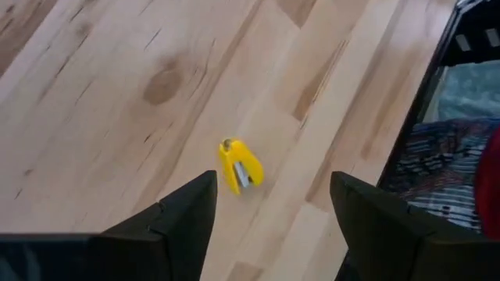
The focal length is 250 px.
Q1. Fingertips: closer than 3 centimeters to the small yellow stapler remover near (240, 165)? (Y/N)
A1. N

